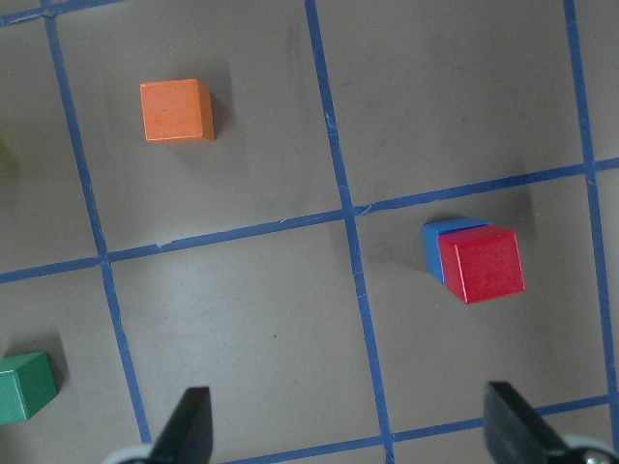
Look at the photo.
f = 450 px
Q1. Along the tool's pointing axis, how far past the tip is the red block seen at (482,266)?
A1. 189 mm forward.

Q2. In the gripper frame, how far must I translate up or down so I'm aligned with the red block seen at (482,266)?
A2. Approximately 10 mm up.

